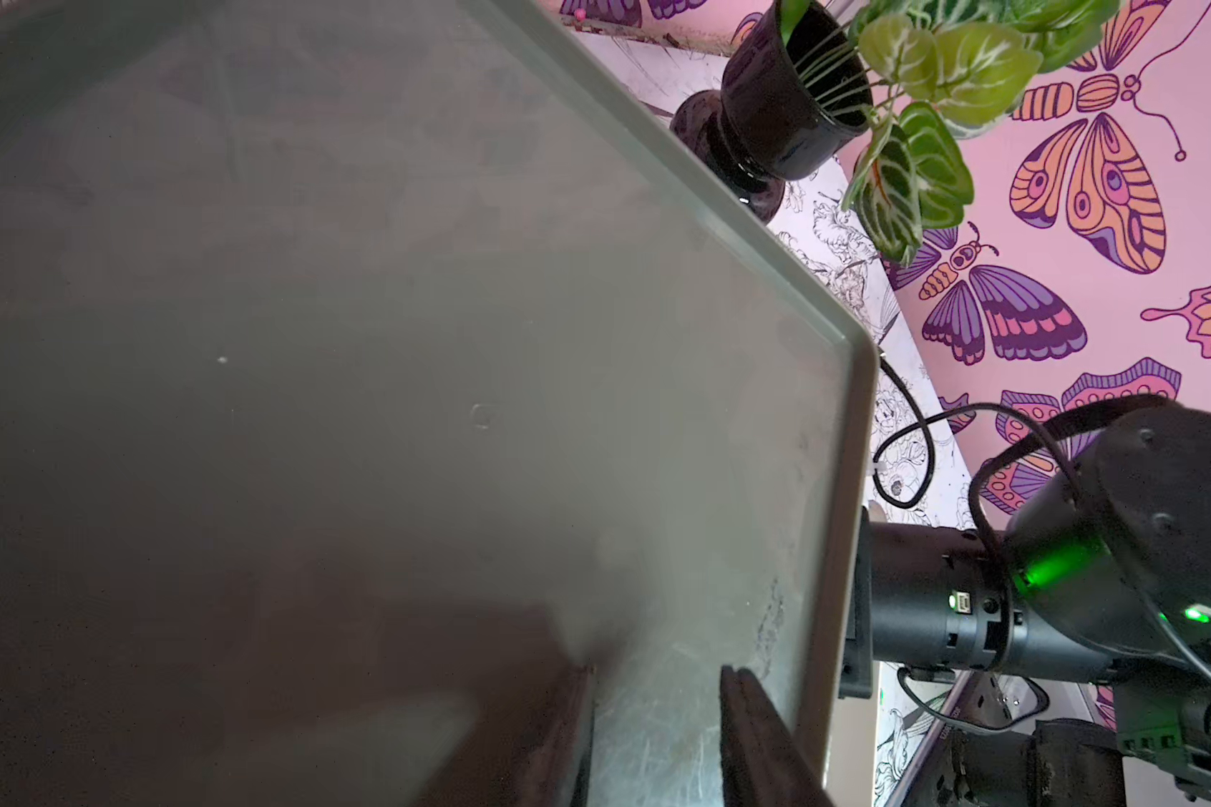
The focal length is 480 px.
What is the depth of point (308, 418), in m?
0.087
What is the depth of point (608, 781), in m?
0.099
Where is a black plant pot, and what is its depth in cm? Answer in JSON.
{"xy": [784, 111], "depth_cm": 29.4}
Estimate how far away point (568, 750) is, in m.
0.072
